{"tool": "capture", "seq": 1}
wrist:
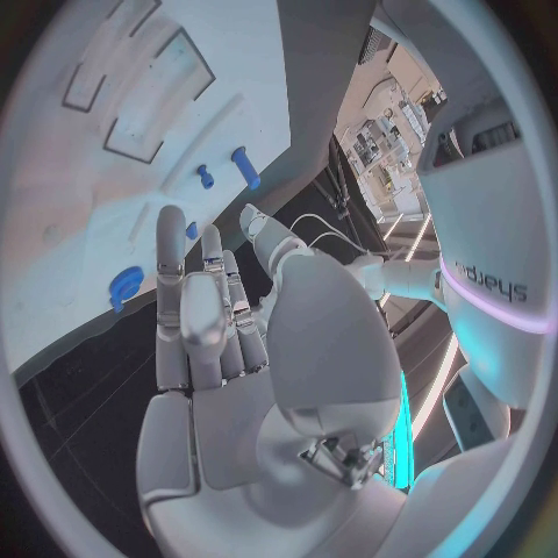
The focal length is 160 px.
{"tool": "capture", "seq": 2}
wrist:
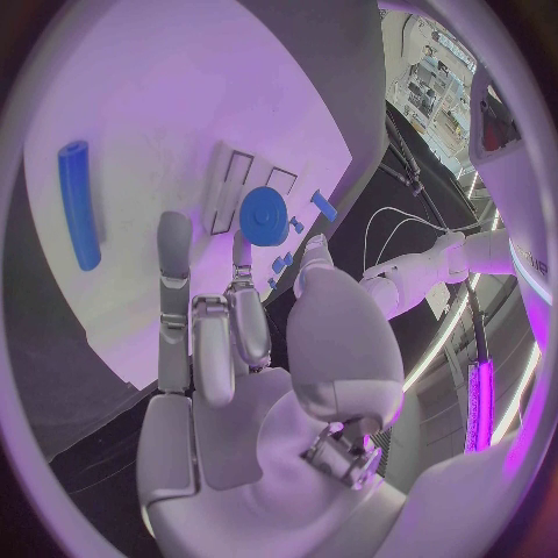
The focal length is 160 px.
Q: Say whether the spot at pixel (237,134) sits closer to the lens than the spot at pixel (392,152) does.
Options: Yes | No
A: Yes
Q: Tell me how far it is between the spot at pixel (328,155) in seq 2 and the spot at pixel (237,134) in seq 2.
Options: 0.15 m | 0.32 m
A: 0.15 m
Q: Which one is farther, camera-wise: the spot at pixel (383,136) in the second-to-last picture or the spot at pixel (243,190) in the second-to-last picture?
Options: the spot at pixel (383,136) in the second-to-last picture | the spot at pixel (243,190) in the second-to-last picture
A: the spot at pixel (383,136) in the second-to-last picture
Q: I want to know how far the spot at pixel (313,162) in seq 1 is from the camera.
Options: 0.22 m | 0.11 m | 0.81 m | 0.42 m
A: 0.42 m
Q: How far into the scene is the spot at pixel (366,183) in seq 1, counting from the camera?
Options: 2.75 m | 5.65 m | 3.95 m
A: 2.75 m
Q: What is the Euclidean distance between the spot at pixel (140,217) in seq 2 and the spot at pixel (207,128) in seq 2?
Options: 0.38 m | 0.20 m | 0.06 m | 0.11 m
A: 0.06 m
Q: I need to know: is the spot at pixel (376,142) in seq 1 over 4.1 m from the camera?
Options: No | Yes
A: No
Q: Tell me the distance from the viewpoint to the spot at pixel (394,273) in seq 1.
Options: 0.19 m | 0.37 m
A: 0.37 m
